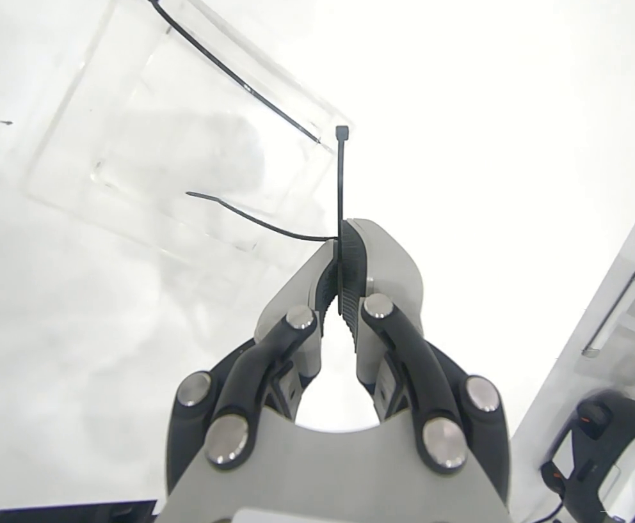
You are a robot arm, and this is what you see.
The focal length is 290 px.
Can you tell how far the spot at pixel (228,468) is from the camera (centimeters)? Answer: 5.9
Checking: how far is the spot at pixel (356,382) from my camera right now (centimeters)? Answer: 23.6
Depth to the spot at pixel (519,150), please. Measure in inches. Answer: 7.5
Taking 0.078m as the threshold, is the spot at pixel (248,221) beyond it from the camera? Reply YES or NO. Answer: YES
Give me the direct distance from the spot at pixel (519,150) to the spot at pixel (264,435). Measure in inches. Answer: 9.2
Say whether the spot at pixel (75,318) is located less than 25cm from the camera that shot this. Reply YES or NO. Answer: YES
